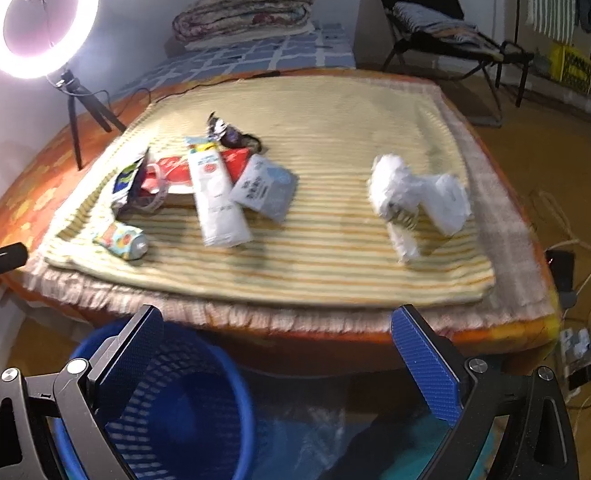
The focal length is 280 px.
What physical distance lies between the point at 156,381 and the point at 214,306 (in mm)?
273

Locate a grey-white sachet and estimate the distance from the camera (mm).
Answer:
(267, 189), 276 mm

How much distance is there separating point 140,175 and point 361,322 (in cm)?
26.4

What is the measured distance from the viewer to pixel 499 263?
0.739 ft

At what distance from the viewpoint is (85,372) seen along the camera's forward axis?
5.8cm

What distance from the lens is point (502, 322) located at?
0.191 meters

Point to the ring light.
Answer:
[41,14]

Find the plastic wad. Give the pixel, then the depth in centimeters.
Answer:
(415, 198), 20.5 centimeters

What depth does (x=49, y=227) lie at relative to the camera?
309mm

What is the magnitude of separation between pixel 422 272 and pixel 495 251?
3.76 inches

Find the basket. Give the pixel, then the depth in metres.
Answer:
[175,415], 0.398 metres

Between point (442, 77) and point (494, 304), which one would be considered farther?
point (442, 77)

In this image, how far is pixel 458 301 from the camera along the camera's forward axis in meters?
0.202

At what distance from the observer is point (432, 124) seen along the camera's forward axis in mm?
379

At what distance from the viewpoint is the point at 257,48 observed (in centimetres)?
95.9

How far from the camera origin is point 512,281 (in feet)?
0.693

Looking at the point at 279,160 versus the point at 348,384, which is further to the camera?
the point at 348,384

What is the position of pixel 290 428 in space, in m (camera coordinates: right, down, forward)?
(-0.003, 0.316, 0.391)

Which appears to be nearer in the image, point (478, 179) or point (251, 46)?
point (478, 179)

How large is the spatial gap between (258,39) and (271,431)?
150.3cm

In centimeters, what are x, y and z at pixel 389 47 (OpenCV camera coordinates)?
(65.3, -126.0, 145.5)
